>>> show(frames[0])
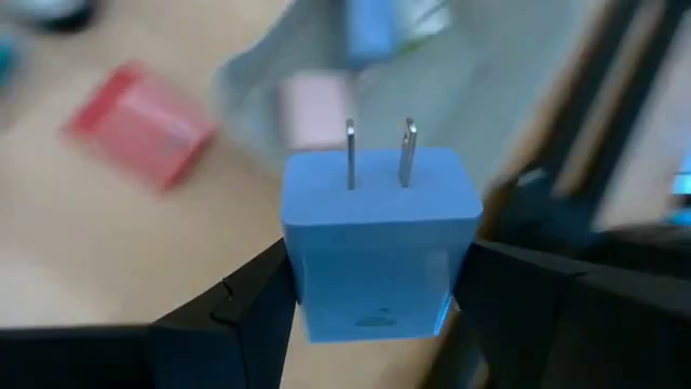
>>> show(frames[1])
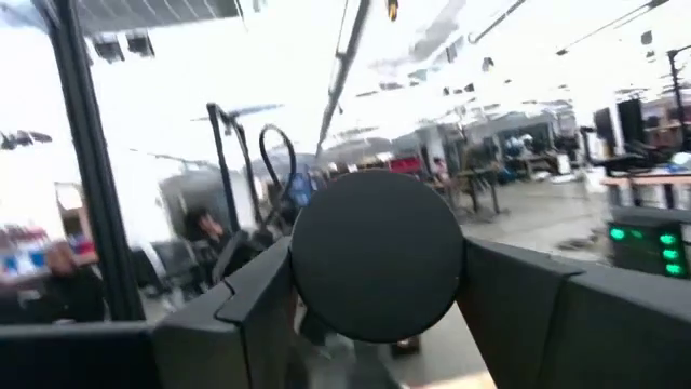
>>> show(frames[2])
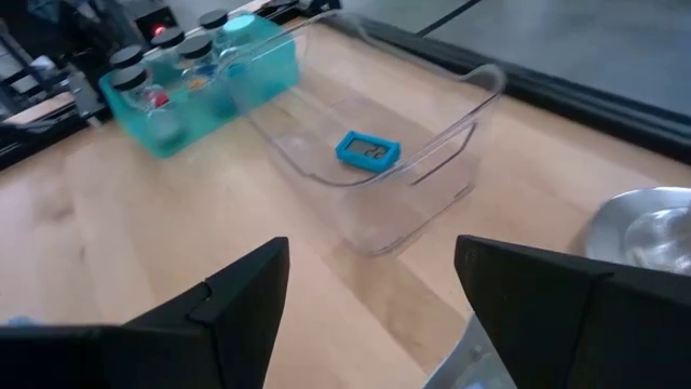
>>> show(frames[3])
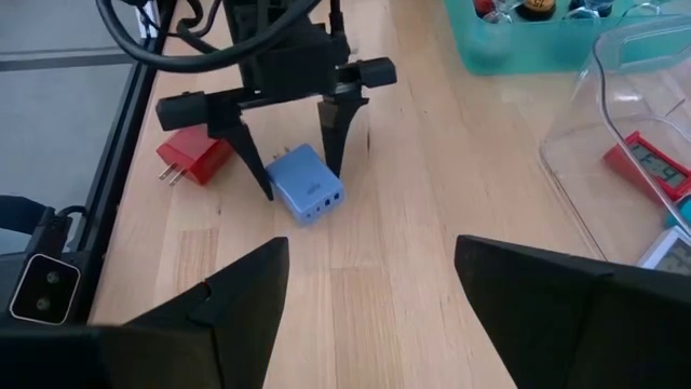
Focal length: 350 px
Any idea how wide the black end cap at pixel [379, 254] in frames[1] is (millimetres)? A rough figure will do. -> Best guess: 44 mm.
